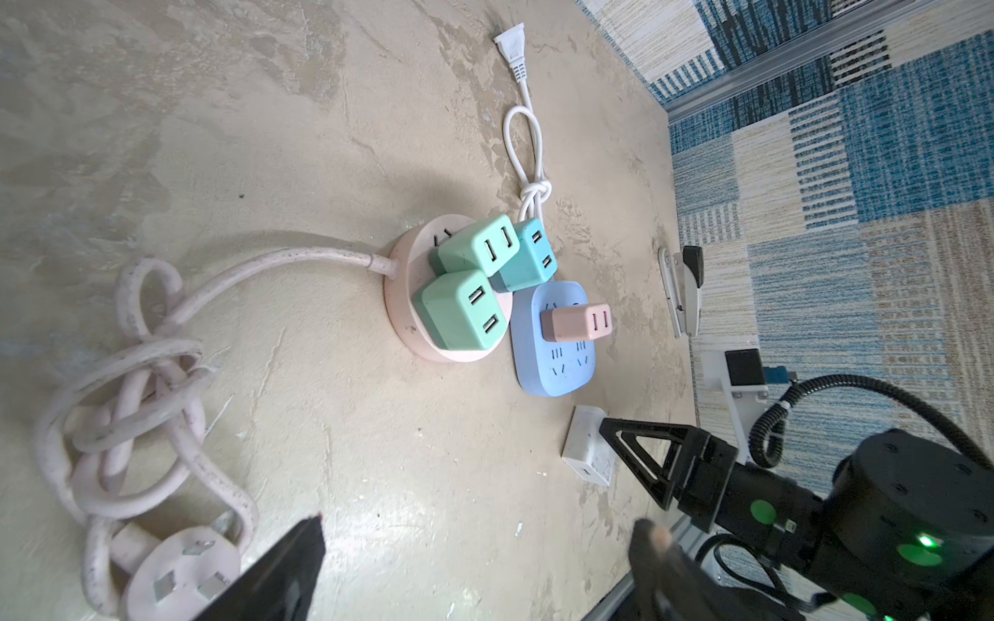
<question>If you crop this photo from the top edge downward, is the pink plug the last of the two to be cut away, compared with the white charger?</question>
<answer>No</answer>
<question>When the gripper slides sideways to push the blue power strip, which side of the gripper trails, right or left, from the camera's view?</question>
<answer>Left</answer>
